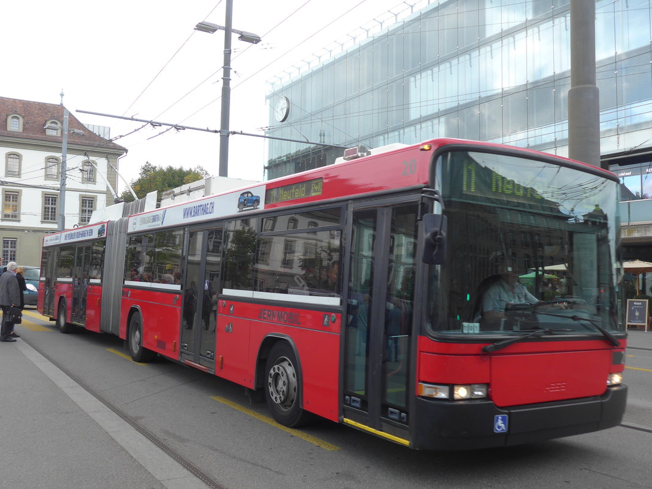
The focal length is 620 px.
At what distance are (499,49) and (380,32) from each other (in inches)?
328

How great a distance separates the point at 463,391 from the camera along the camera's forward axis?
14.9ft

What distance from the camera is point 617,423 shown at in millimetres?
5332

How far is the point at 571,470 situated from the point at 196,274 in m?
5.52

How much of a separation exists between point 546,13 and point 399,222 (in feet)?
86.5

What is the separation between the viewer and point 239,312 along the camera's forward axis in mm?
7410

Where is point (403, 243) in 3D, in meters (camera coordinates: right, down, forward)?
(0.62, -0.01, 4.94)

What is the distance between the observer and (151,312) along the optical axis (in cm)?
1028

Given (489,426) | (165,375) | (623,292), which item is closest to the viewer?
(489,426)

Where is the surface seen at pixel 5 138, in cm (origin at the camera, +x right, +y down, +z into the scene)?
(-2769, -917, 5291)

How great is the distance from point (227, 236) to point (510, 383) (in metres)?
4.36

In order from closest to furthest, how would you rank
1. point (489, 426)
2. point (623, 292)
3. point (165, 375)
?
point (489, 426), point (623, 292), point (165, 375)

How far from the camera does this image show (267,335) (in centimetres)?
671

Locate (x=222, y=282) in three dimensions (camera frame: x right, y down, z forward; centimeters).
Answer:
(-135, 49, 797)

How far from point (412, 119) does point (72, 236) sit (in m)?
21.6

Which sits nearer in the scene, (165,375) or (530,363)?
(530,363)

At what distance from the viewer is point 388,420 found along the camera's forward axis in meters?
4.90

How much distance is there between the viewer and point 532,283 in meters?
4.90

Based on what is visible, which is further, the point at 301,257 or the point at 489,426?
the point at 301,257

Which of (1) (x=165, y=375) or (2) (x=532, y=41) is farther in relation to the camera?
(2) (x=532, y=41)

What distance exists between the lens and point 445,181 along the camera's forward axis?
15.5 ft

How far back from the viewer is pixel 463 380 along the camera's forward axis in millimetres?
4542

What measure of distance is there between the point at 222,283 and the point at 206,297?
55cm
